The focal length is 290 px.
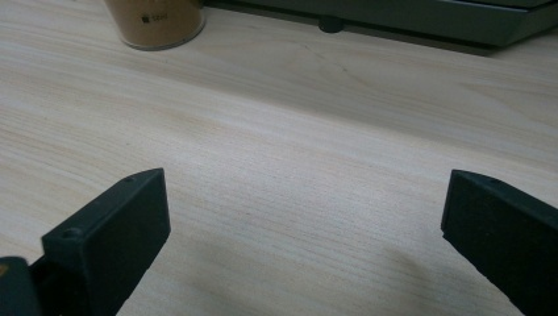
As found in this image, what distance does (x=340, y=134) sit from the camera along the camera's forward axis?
0.185 m

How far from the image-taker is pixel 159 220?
8.3cm

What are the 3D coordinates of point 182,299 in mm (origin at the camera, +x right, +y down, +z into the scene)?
(-43, 64, 128)

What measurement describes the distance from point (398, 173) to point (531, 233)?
9.9cm

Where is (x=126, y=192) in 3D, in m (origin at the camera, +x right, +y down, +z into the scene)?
(-0.037, 0.009, 0.070)

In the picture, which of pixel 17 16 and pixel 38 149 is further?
pixel 17 16

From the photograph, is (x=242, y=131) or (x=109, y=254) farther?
(x=242, y=131)

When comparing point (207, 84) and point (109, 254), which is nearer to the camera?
point (109, 254)

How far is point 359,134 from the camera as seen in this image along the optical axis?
18.4 cm

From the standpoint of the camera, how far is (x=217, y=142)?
183 millimetres

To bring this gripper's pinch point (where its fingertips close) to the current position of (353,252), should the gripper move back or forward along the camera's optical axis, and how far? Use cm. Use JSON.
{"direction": "forward", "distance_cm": 2.7}

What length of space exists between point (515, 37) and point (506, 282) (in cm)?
21.9

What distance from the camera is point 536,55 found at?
23.0cm

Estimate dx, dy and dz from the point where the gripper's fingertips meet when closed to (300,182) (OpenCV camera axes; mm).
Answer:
(4, 8, 52)

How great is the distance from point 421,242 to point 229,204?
0.101 m

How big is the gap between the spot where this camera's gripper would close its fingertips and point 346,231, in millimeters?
53

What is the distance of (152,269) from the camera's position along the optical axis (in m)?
0.135

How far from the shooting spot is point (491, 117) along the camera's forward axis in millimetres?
191

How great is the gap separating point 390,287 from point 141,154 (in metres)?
0.157

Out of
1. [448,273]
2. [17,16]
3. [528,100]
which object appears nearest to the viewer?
[448,273]

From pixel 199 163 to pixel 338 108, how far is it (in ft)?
0.330

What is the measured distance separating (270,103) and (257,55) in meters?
0.058

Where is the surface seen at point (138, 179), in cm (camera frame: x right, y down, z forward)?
(-3.8, 0.6, 7.8)

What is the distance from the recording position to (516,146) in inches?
6.94

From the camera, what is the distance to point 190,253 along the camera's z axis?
5.55 inches

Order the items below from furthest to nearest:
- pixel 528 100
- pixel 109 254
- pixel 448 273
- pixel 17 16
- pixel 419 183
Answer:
pixel 17 16 > pixel 528 100 > pixel 419 183 > pixel 448 273 > pixel 109 254

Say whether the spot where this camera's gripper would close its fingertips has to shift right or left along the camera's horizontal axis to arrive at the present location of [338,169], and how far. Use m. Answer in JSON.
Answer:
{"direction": "right", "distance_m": 0.027}
